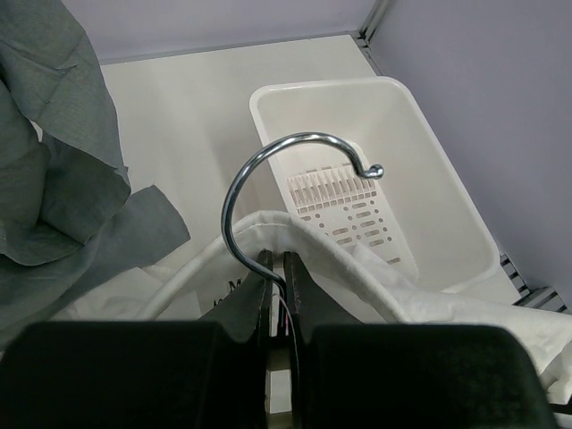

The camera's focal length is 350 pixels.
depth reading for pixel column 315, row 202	601 millimetres
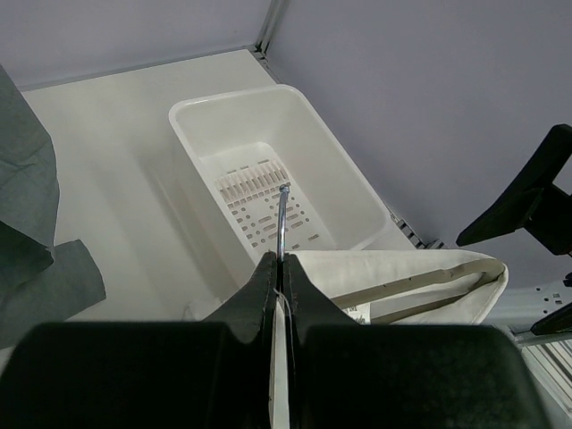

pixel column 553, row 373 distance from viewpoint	745 millimetres
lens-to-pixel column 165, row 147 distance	703 millimetres
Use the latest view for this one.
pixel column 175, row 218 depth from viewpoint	640 millimetres
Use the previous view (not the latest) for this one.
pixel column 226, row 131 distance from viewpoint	640 millimetres
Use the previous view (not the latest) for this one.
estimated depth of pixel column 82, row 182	412 millimetres
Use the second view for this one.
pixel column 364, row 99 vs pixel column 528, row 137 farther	Pixel column 364, row 99
